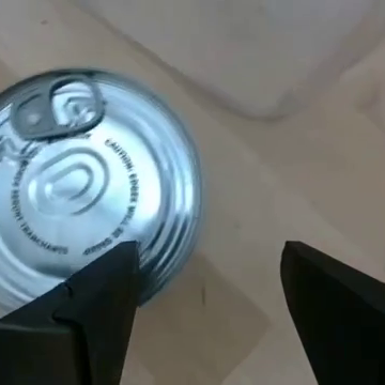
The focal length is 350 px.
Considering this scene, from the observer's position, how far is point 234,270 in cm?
13.6

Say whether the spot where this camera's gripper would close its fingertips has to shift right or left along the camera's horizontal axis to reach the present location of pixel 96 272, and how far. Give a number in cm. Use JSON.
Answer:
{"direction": "left", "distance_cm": 2.7}

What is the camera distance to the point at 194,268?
5.36 inches

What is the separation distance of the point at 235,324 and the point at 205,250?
3.0 centimetres

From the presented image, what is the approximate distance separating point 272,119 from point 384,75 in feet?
0.172

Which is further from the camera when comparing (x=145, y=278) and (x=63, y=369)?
(x=145, y=278)

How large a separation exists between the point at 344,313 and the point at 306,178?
0.256 feet

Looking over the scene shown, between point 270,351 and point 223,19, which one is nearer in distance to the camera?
point 270,351

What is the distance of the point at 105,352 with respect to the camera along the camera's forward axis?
0.072 metres

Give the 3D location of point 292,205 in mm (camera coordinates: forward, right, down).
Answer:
(141, 40, 5)

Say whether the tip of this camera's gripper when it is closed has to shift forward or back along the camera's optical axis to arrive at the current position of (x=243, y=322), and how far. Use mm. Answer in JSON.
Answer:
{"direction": "forward", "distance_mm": 24}

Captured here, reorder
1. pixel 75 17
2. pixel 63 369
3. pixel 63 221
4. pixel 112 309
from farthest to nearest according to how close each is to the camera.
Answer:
pixel 75 17
pixel 63 221
pixel 112 309
pixel 63 369

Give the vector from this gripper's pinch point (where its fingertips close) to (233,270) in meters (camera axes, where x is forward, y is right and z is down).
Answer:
(0.027, 0.011, 0.012)

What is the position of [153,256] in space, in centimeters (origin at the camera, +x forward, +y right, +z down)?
(10.2, -1.2, 1.9)

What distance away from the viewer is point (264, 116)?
0.485 feet

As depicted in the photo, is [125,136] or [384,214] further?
[384,214]

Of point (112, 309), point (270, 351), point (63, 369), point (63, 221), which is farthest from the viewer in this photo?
point (270, 351)

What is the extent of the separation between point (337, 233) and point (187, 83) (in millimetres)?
87

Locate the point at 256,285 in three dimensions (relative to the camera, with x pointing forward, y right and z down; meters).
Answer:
(0.136, 0.024, 0.036)

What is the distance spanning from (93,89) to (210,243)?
2.82 inches

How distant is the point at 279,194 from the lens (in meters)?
0.142

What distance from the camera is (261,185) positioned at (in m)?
0.143

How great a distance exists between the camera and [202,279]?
0.444ft

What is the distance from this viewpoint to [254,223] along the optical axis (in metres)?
0.140

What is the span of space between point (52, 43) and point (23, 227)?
0.305ft

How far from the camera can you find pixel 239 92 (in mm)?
149

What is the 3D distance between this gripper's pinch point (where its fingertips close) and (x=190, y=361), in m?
0.050
